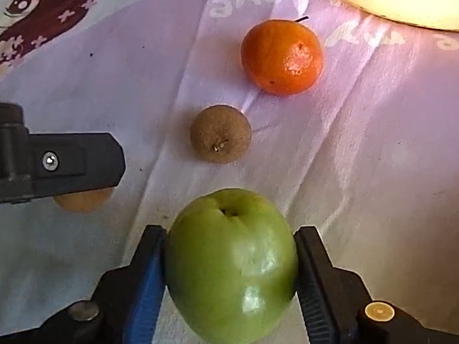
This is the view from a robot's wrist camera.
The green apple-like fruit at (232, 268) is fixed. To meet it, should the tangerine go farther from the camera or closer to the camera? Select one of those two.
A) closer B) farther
A
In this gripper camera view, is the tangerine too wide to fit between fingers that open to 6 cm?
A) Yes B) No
B
